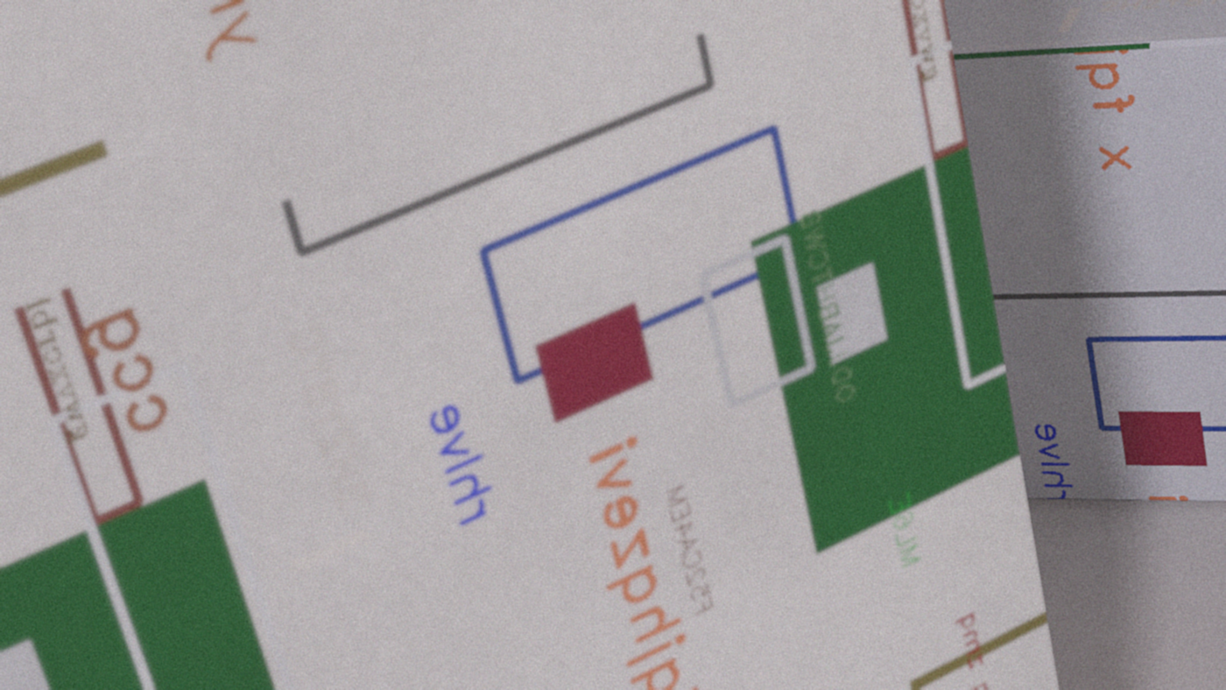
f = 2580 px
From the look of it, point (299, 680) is 0.209 meters from the camera.
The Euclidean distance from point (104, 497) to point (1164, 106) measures 0.210 meters.
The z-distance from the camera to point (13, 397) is 0.190 meters.
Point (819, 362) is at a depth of 0.224 meters.
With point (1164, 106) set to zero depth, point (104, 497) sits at -0.169 meters.
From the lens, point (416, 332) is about 0.204 meters away.
